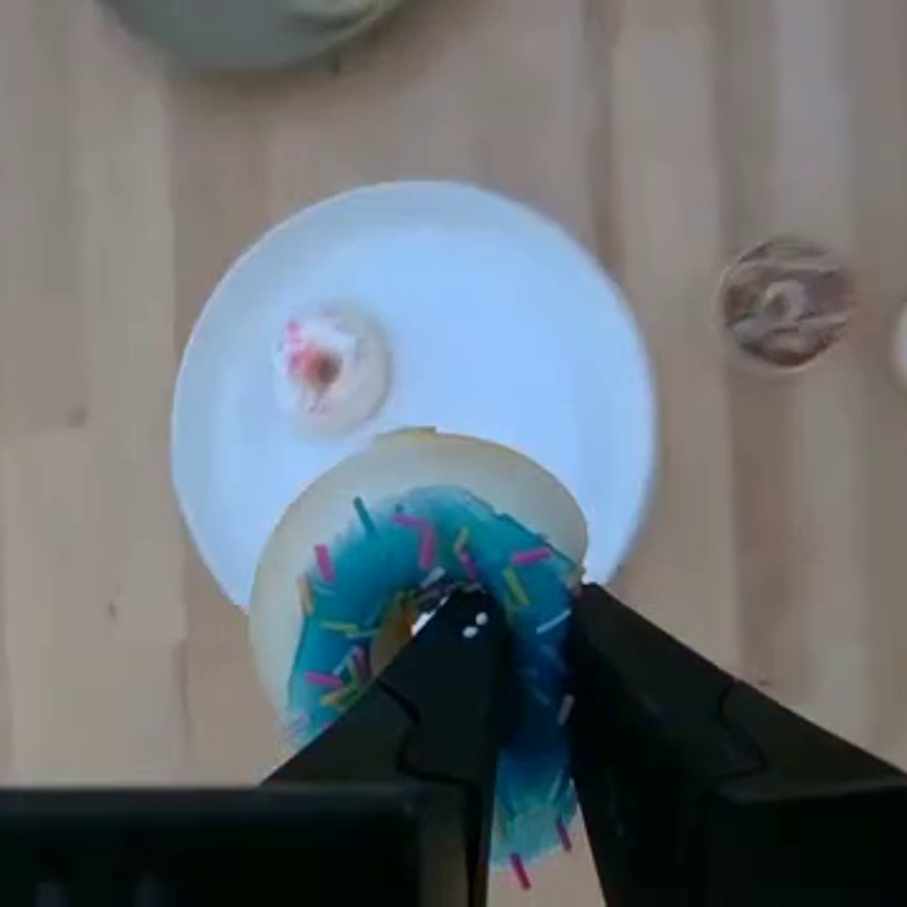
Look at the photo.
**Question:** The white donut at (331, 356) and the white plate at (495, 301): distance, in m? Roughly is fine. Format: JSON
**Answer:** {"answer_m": 0.07}

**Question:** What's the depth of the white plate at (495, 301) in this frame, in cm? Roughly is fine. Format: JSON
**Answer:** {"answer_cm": 33}

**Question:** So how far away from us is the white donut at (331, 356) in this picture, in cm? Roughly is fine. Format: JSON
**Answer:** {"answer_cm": 33}

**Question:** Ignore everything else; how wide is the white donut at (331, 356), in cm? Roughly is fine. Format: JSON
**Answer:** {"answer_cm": 5}

